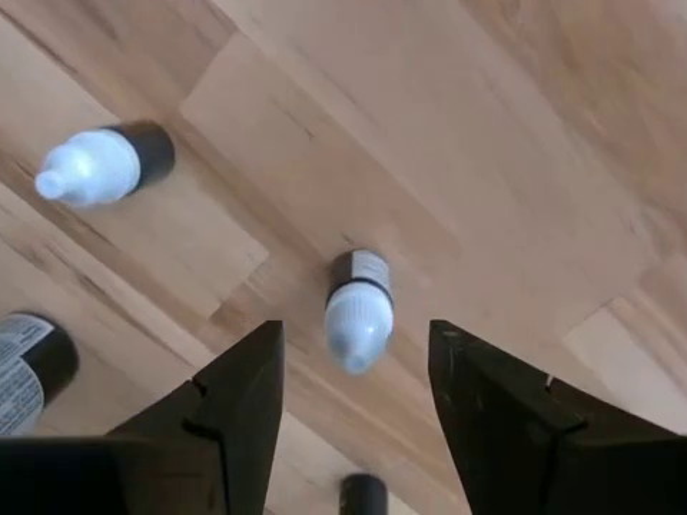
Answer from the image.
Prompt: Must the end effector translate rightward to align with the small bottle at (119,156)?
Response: No.

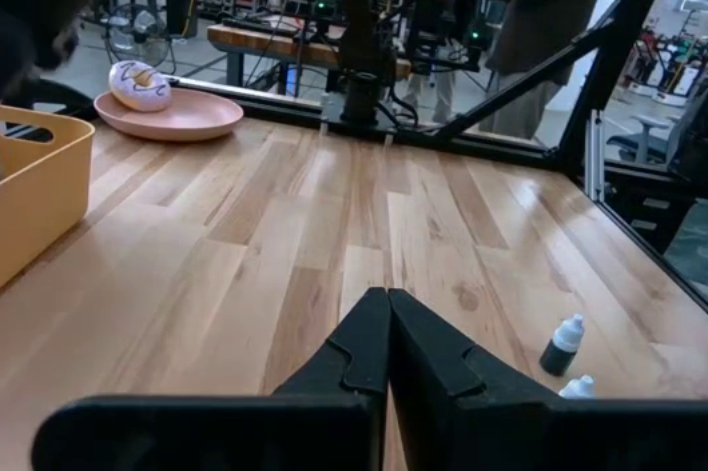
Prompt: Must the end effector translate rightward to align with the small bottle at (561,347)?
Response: Yes.

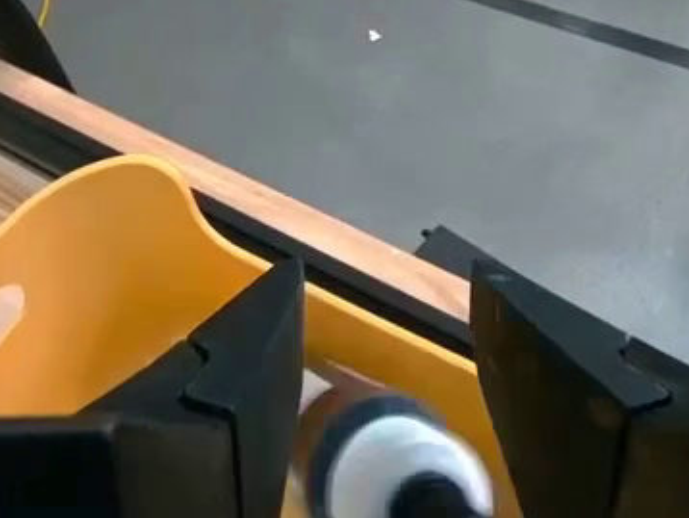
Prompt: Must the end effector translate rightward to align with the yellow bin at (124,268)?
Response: No.

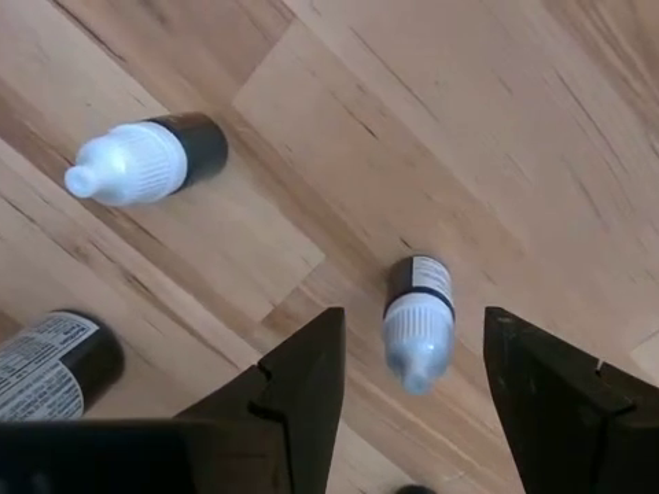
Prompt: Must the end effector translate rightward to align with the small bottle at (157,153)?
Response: No.

